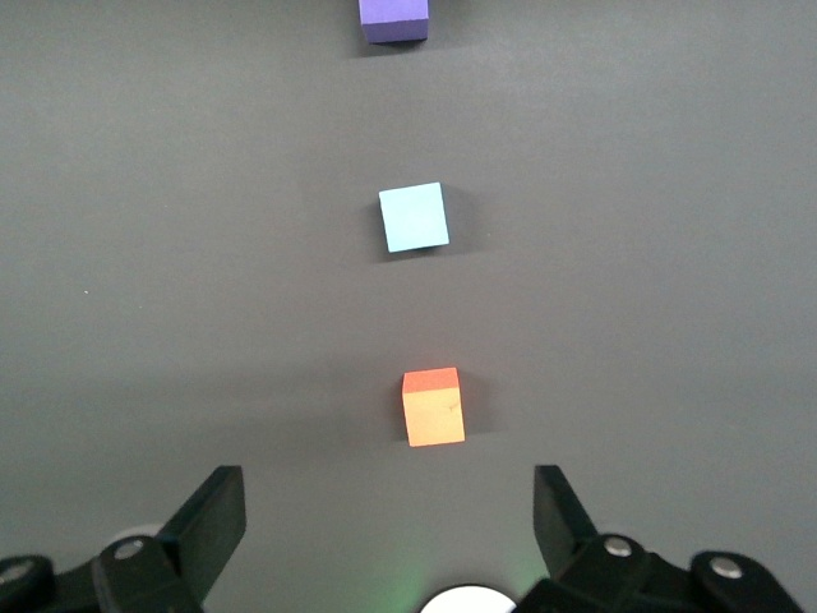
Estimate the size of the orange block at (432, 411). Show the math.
True size: about 8.5 cm
Edges: (428, 369), (436, 445)
Size in pixels = sqrt((436 - 428)^2 + (445 - 369)^2) = 76 px
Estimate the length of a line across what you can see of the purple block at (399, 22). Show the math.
True size: about 6.1 cm
Edges: (360, 22), (428, 22)
Size in pixels = 428 - 360 = 68 px
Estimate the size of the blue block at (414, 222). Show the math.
True size: about 5.9 cm
Edges: (409, 187), (419, 249)
Size in pixels = sqrt((419 - 409)^2 + (249 - 187)^2) = 63 px
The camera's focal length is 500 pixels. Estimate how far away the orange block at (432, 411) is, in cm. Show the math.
Depth = focal length * true size / size in pixels = 500 * 8.5 / 76 = 55.9 cm
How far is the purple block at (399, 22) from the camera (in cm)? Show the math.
Depth = focal length * true size / size in pixels = 500 * 6.1 / 68 = 44.9 cm
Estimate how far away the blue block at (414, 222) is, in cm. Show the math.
Depth = focal length * true size / size in pixels = 500 * 5.9 / 63 = 46.8 cm
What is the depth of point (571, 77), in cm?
49.9
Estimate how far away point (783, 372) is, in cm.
56.3
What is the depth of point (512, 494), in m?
0.608
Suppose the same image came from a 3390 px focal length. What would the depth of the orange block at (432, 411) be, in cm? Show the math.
Depth = focal length * true size / size in pixels = 3390 * 8.5 / 76 = 379.1 cm
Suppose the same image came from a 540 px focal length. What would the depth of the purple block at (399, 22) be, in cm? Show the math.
Depth = focal length * true size / size in pixels = 540 * 6.1 / 68 = 48.4 cm
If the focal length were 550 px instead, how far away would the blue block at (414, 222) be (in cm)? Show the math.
Depth = focal length * true size / size in pixels = 550 * 5.9 / 63 = 51.5 cm
